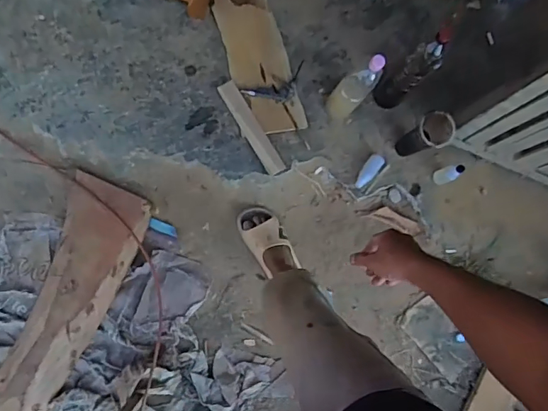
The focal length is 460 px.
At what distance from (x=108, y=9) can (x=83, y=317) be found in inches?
32.29

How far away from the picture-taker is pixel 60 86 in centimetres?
121.6

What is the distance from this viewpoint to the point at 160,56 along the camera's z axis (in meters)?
1.272

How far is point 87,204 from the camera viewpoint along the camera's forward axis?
3.934 feet

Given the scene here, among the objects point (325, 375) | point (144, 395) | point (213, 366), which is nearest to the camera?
point (325, 375)

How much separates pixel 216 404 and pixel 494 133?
1.005 metres

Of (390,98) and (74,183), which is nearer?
(74,183)

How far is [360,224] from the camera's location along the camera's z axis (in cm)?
136.4

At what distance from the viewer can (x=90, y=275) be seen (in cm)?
118.8

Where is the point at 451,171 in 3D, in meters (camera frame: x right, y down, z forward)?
(0.472, -0.081, 1.330)

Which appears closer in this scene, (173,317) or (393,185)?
(173,317)

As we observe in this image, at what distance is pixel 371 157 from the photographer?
134.4cm

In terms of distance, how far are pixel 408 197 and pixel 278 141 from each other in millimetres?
410

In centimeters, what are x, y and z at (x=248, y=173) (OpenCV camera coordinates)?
(-7.9, -8.2, 129.8)

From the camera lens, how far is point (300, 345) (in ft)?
2.321

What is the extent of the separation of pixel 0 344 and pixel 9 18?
2.799 ft

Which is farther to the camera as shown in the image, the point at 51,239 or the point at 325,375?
the point at 51,239

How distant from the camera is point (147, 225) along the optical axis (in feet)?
4.141

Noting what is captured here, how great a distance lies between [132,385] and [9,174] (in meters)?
0.662

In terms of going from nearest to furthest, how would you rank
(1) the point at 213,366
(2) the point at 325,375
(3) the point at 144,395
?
1. (2) the point at 325,375
2. (3) the point at 144,395
3. (1) the point at 213,366

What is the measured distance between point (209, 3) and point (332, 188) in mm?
605

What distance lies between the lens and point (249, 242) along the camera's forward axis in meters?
1.304

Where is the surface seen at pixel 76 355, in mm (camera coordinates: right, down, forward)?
(-540, 408, 1167)
